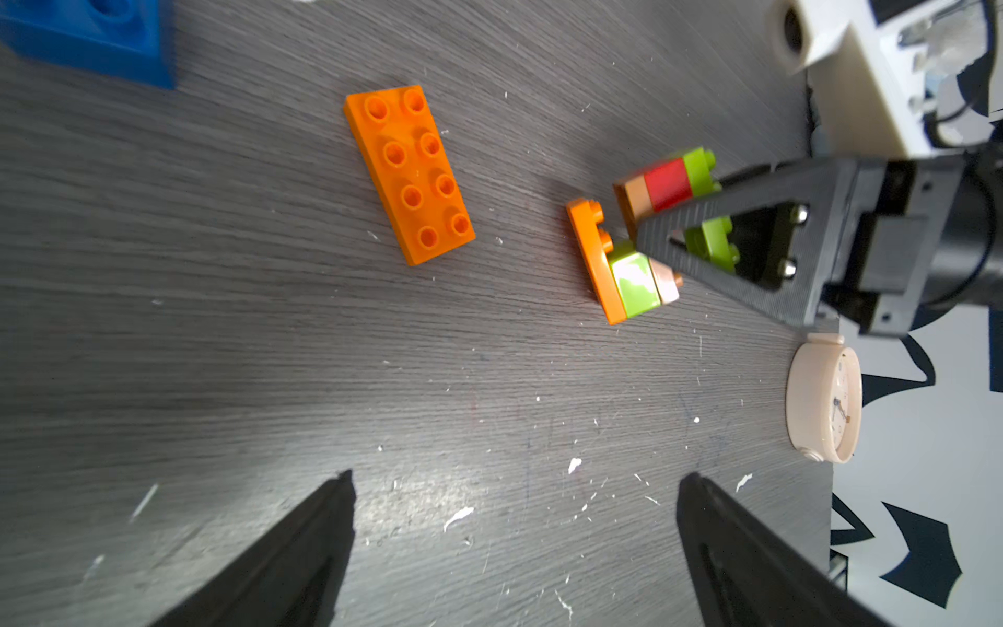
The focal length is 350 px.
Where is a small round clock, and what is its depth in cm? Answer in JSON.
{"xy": [825, 399], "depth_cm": 36.7}
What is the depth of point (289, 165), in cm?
12.8
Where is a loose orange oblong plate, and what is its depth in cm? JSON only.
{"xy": [409, 173], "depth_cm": 14.3}
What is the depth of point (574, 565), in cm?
21.0
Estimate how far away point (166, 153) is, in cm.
10.9
